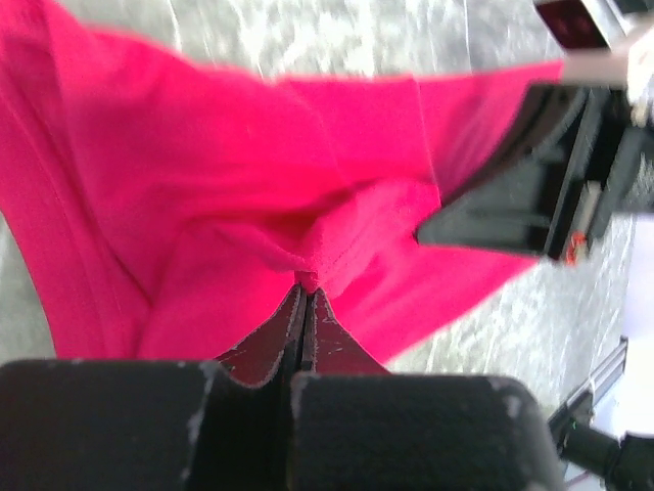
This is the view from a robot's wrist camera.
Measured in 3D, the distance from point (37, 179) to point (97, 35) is 6.2 cm.
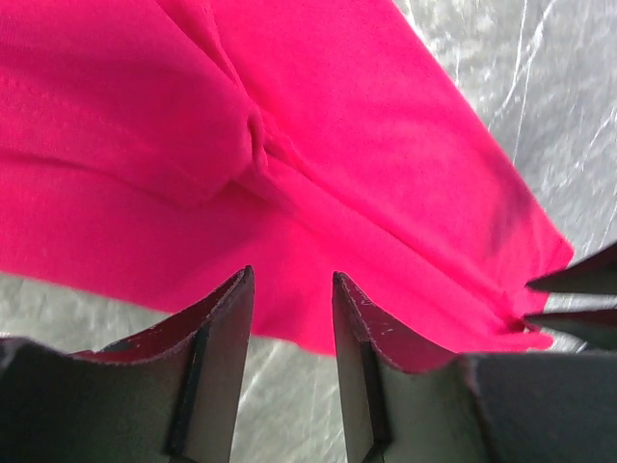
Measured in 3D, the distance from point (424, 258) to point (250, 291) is 18.0 cm.
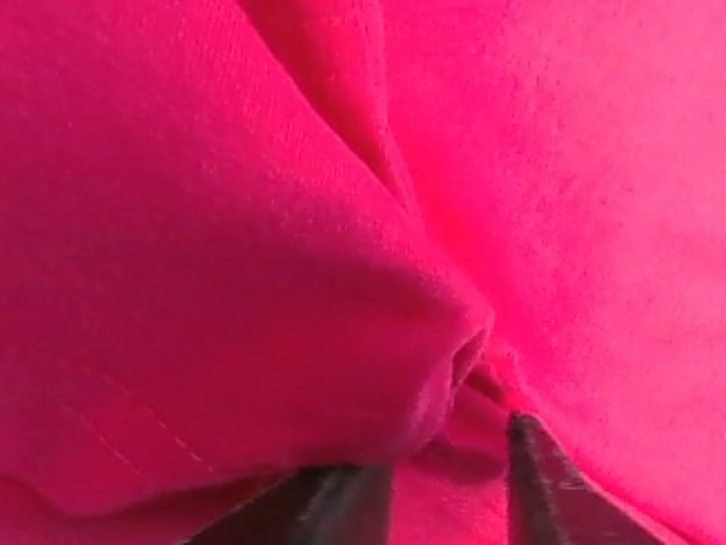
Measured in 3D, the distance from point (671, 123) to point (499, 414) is 6.7 cm.
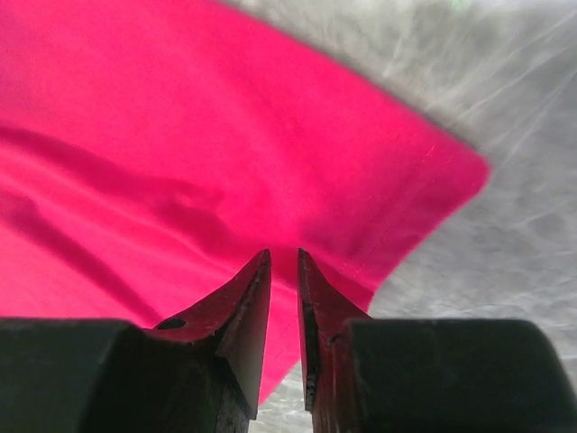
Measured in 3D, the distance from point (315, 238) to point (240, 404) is 9.8 cm.
